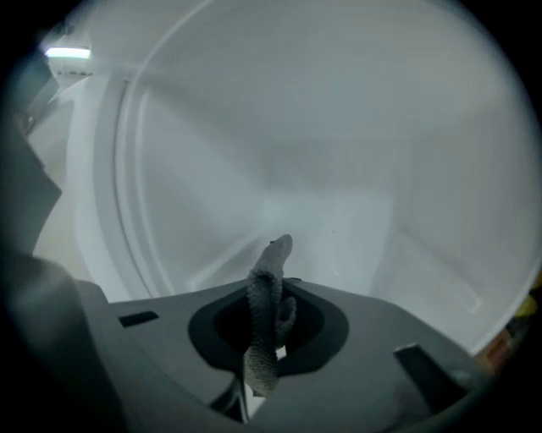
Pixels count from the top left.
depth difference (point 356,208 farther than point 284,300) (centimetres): 8.6
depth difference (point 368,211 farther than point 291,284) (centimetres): 7.9
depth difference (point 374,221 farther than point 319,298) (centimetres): 9.6
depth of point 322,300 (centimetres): 6.2
